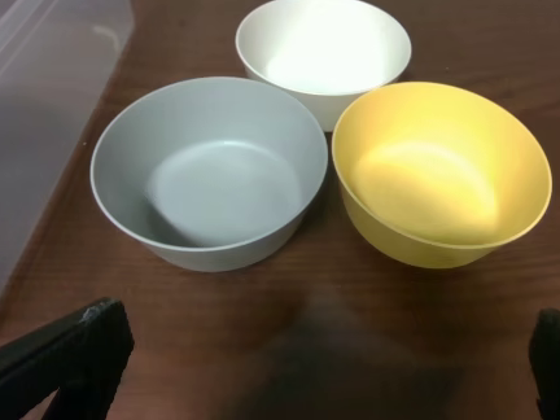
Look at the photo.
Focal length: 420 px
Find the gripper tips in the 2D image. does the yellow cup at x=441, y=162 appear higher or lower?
higher
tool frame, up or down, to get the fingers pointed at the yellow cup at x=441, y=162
down
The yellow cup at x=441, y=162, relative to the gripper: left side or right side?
right
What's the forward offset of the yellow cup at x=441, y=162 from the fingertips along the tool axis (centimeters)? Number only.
19.6
